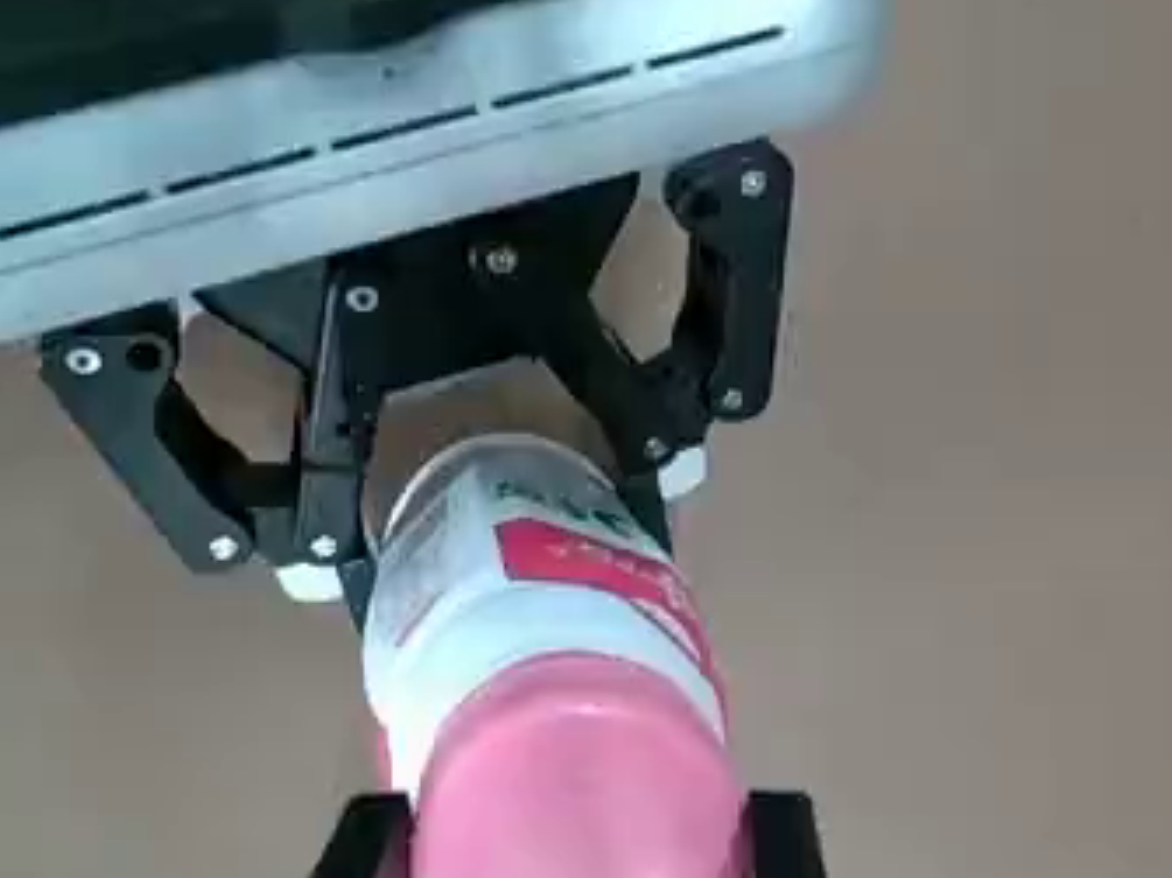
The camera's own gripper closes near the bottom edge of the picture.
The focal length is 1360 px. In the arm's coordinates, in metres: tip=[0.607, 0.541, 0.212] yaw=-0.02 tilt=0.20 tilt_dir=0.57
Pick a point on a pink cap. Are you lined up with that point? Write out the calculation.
Pink cap: pixel (561, 837)
Where the gripper would land: (588, 847)
Error right in the image ~ -0.004 m
Error up in the image ~ 0.006 m
Image right, in the arm's axes = (cos(yaw), sin(yaw)) = (cos(-0.02), sin(-0.02)) = (1.000, -0.020)
Image up, in the arm's axes = (-sin(yaw), cos(yaw)) = (0.020, 1.000)
Move = error right * image right + error up * image up = -0.004 * (1.000, -0.020) + 0.006 * (0.020, 1.000) = (-0.004, 0.006) m
Target = tip + move = (0.607, 0.541) + (-0.004, 0.006) = (0.603, 0.547) m
Distance to move = sqrt((-0.004)**2 + 0.006**2) = 0.007 m
Lined up (within 0.02 m)? 0.007 < 0.02, so yes
